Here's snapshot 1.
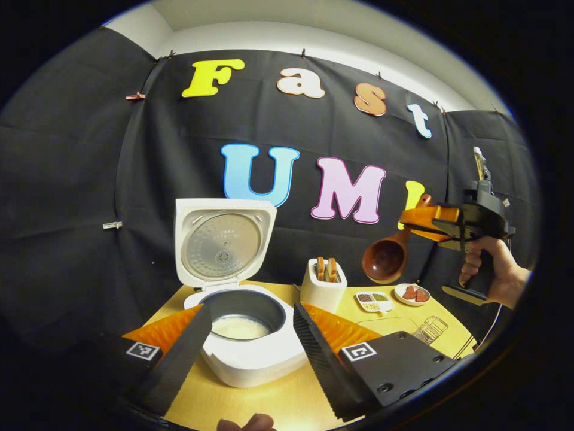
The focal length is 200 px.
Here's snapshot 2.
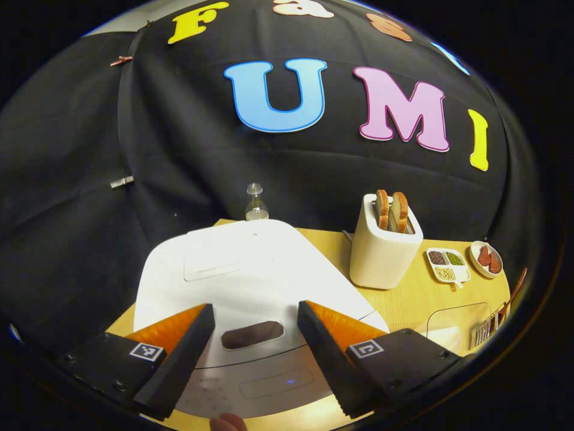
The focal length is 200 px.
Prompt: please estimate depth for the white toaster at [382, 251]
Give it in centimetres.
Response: 34.1 centimetres

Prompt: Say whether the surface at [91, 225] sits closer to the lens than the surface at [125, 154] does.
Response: yes

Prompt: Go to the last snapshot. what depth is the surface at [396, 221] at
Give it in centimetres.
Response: 34.9 centimetres

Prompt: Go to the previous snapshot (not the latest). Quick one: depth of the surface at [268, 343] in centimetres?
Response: 26.7 centimetres

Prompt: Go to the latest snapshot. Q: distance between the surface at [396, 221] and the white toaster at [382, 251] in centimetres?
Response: 7.5 centimetres

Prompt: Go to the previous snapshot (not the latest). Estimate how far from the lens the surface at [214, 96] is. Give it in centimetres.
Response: 70.2 centimetres

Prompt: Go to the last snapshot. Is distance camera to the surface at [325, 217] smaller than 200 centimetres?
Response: yes

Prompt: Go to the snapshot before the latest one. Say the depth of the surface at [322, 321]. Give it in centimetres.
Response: 10.8 centimetres

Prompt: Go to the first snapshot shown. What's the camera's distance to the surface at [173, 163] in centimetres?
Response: 71.7 centimetres

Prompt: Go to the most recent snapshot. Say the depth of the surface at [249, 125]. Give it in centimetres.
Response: 54.8 centimetres

